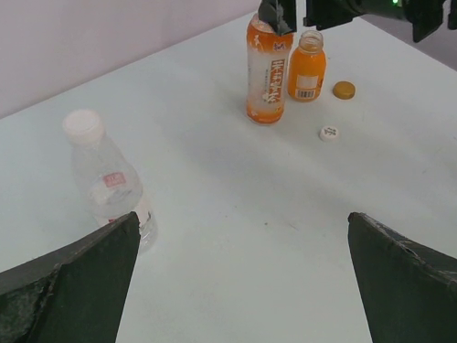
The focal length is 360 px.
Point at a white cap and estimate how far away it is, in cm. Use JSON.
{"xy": [84, 129], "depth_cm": 31.3}
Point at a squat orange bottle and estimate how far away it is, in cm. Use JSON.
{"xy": [308, 58], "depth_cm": 58.5}
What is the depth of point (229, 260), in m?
0.474
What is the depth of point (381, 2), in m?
0.294
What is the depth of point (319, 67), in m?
0.595
